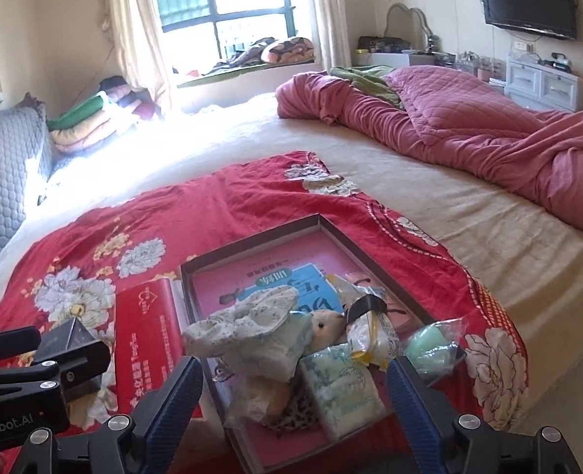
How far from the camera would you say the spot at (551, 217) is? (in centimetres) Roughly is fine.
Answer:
44 centimetres
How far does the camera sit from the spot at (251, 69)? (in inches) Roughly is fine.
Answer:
109 inches
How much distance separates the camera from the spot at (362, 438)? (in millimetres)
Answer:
225 millimetres
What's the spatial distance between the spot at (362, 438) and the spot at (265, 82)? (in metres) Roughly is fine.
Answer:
3.16 metres
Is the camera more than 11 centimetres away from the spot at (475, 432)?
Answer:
no
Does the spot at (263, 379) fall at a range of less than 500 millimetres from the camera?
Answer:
yes
